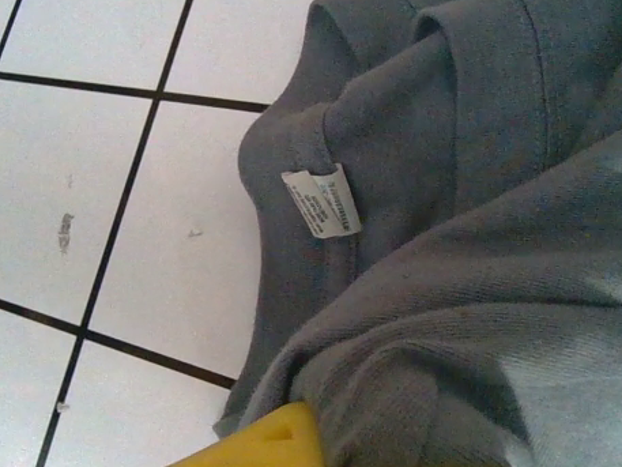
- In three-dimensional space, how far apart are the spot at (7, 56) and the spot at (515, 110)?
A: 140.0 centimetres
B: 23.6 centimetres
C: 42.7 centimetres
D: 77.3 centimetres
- B
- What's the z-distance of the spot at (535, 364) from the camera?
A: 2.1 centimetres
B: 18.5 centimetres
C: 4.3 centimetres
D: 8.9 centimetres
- D
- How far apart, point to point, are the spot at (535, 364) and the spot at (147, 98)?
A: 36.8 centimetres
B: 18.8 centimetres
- B
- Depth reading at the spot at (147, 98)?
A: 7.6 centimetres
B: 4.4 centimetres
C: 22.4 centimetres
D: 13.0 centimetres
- C
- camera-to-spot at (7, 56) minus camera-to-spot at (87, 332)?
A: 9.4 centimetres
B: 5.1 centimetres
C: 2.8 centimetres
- B
